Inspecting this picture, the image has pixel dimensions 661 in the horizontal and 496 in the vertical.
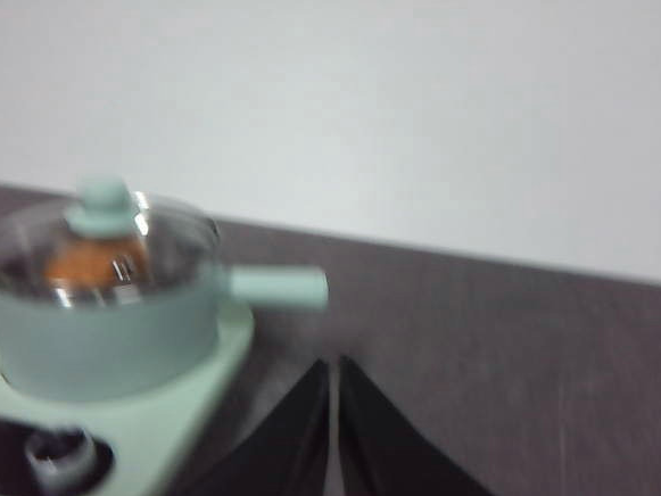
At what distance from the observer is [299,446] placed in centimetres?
8.2

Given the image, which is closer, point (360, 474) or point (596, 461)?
point (360, 474)

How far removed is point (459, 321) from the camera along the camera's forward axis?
578 mm

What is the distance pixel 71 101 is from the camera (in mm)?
783

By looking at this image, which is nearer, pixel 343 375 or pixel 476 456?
pixel 343 375

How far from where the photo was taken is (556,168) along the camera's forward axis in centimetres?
68.5

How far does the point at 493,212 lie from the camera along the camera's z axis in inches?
28.45

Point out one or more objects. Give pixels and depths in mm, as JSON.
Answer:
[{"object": "orange potato", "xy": [87, 262], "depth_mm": 345}]

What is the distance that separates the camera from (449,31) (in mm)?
649

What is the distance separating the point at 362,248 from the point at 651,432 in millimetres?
406

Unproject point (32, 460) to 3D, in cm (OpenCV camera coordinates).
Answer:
(-15.7, 11.2, 26.9)

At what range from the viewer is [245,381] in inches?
17.75

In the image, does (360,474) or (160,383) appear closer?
(360,474)

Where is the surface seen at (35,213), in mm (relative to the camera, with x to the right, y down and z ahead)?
(-219, -26, 384)

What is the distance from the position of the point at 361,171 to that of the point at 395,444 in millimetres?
671

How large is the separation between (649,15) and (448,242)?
36.4cm

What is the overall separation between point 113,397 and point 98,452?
4.6 centimetres

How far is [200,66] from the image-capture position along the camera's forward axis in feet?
2.378
